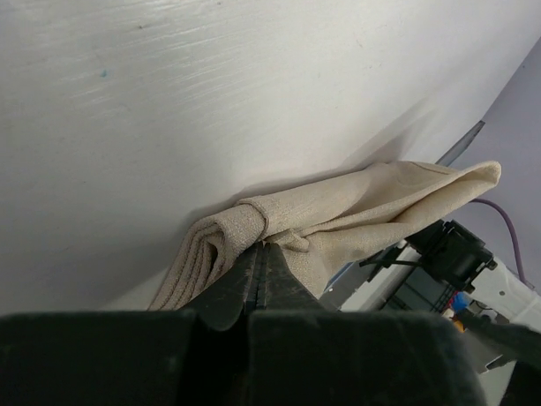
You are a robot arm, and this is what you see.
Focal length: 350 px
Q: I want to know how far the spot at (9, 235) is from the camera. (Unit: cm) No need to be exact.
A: ~7 centimetres
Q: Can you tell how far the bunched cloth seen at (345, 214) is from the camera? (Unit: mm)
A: ~203 millimetres
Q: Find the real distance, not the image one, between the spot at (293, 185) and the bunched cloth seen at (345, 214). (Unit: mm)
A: ~52 millimetres
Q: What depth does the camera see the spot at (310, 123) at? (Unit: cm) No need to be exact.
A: ~14 centimetres
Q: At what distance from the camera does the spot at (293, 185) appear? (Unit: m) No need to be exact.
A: ~0.17 metres
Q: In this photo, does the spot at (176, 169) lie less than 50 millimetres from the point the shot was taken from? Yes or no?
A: no
